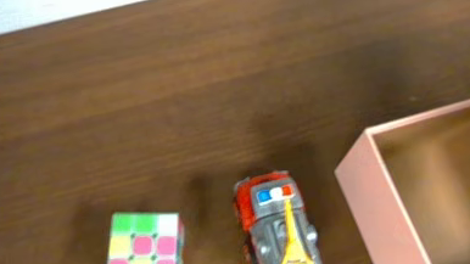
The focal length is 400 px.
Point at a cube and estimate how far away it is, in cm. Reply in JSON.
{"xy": [146, 232], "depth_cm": 33.5}
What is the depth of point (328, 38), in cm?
49.2
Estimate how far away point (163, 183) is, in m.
0.41
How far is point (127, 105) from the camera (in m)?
0.45
